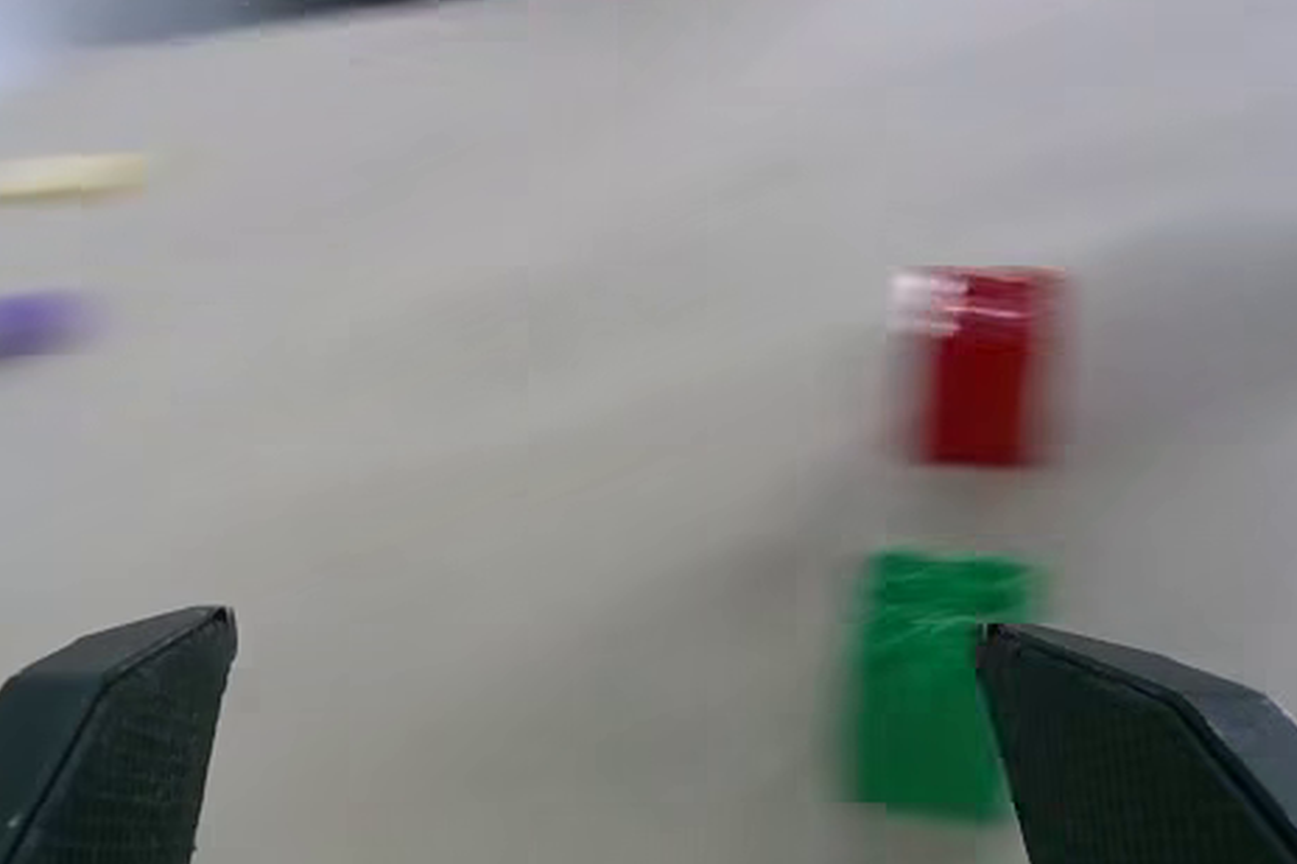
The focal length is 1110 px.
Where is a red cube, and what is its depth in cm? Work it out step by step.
Position in the image: (979, 325)
Edges: (981, 269), (981, 465)
Span in pixels = 465 - 269 = 196 px
Actual span: about 5.3 cm
Depth = focal length * actual span / span in pixels = 1110 * 5.3 / 196 = 30.0 cm
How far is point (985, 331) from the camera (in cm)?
27.9
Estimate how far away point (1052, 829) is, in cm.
8.9
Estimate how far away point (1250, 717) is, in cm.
7.3
